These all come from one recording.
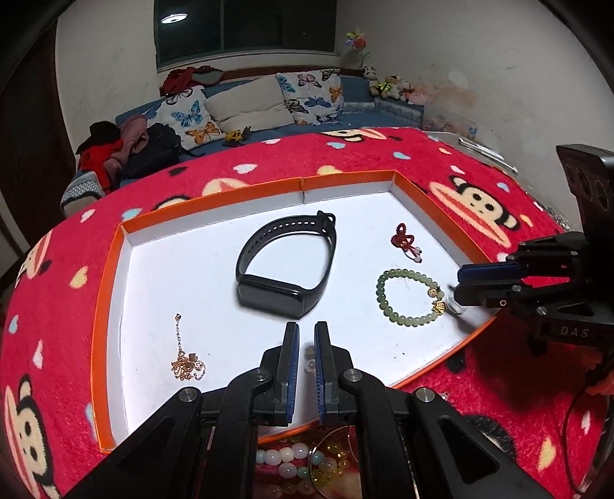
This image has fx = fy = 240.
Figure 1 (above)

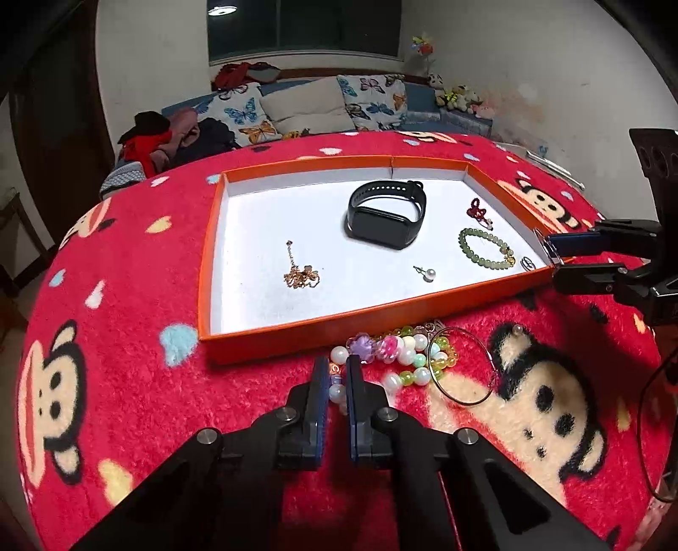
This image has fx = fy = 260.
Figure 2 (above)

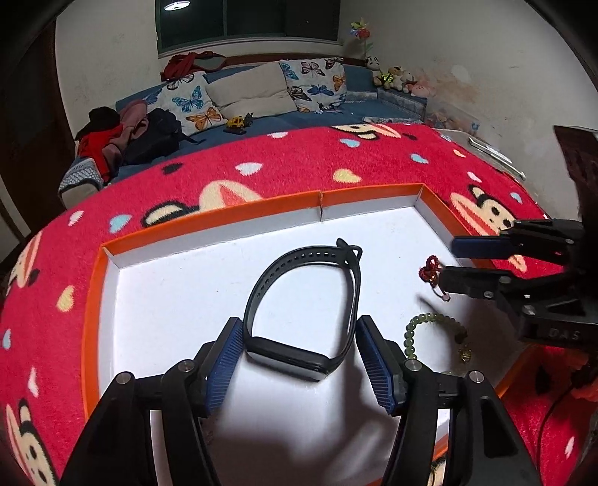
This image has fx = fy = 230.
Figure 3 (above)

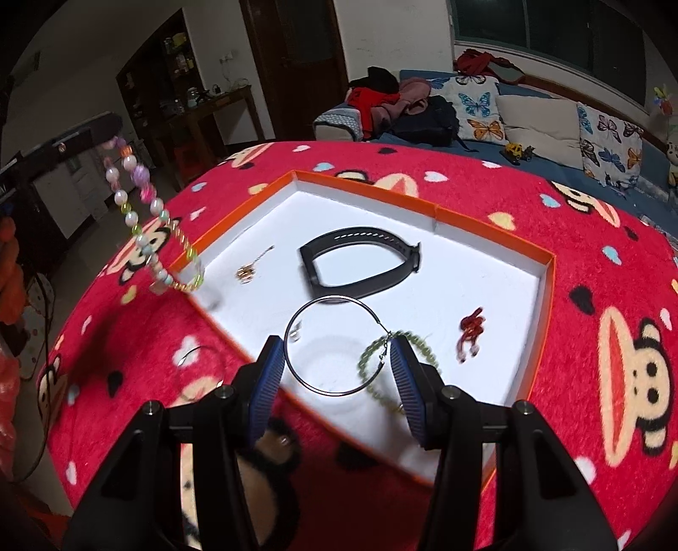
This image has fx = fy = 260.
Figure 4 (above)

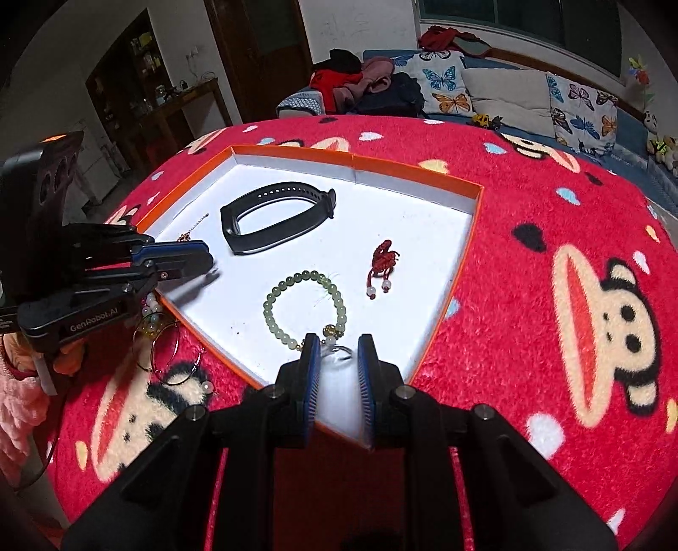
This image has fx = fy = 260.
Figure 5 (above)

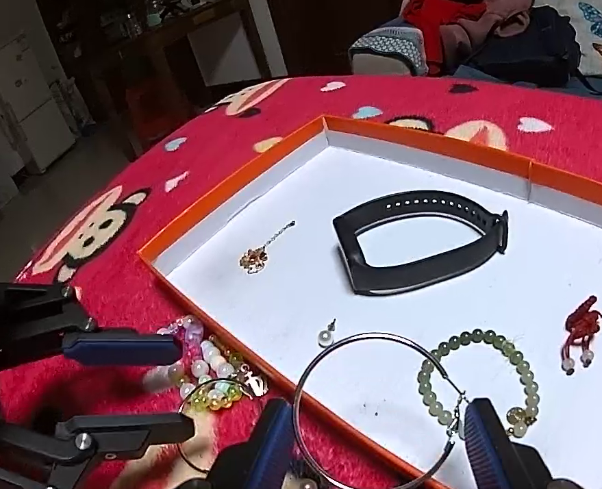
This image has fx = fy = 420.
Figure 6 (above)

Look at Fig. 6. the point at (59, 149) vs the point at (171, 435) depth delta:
375.5 cm
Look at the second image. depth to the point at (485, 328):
15.3 cm
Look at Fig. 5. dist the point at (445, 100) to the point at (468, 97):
17.6 cm
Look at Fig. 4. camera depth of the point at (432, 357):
15.6 cm
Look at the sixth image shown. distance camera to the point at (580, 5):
111.3 cm
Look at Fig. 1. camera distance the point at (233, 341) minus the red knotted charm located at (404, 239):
-6.5 cm
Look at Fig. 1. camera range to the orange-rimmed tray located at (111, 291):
13.4 cm
